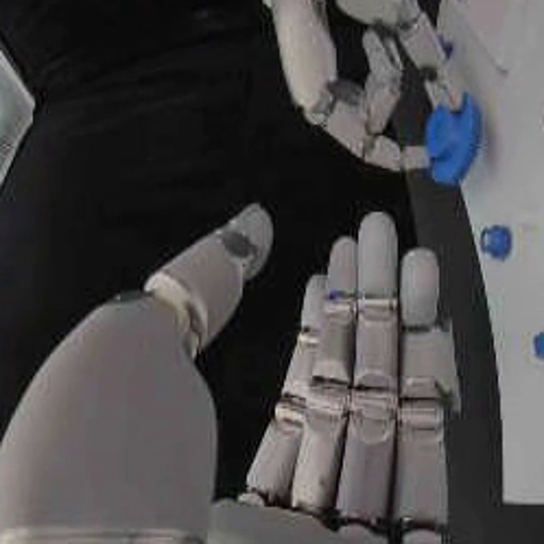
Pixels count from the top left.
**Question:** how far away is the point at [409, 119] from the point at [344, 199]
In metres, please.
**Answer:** I'd say 0.303 m.

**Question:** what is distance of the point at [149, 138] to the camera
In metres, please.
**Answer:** Around 0.963 m.

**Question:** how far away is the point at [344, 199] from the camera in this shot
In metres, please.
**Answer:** It's about 0.736 m away.

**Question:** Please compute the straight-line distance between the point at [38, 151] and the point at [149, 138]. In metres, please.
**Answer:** Close to 0.700 m.

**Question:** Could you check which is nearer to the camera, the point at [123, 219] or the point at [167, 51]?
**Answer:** The point at [123, 219] sits closer.

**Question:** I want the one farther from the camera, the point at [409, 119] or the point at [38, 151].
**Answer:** The point at [38, 151] lies farther out.

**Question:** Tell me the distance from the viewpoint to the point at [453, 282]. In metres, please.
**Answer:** Estimated at 0.315 m.

